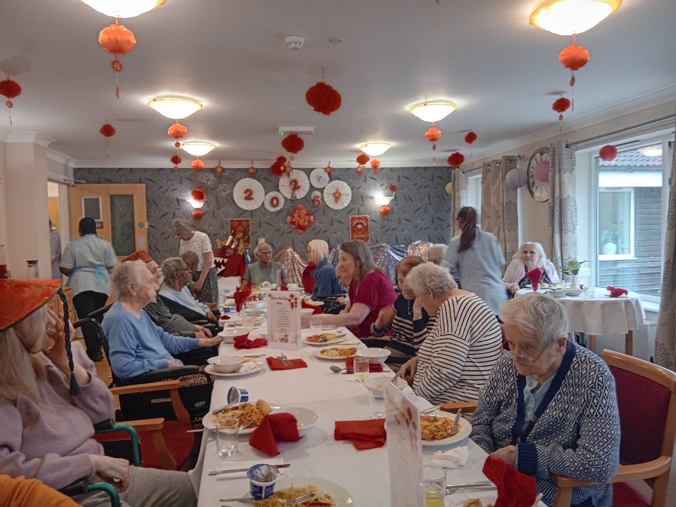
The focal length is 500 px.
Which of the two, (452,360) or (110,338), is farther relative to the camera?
(110,338)

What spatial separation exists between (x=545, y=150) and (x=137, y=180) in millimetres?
6725

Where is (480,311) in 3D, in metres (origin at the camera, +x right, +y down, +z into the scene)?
(0.64, 0.26, 2.25)

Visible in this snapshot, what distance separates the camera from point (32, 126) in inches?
233

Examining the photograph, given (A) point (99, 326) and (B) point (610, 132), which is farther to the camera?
(B) point (610, 132)

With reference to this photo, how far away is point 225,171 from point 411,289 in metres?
7.20

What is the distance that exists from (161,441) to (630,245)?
5.85 meters

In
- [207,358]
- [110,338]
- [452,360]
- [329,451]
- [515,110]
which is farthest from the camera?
[515,110]

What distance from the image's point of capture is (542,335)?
5.21 feet

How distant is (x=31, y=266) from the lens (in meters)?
5.97

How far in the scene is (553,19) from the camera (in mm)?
2889

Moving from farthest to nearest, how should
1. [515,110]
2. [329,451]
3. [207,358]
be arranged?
[515,110] → [207,358] → [329,451]

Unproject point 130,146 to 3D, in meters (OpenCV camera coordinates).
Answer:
(-3.06, -1.58, 7.34)

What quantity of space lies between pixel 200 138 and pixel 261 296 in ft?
10.2

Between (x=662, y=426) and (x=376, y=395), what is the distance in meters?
0.94

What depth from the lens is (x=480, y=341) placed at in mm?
2248

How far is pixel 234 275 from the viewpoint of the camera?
8.77 metres

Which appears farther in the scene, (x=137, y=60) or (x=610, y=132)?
(x=610, y=132)

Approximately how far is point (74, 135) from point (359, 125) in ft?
12.1

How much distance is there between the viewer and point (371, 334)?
147 inches

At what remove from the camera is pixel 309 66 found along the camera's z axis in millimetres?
3898

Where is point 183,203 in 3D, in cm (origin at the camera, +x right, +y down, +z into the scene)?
(-281, -91, 905)

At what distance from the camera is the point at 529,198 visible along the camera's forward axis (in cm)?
725
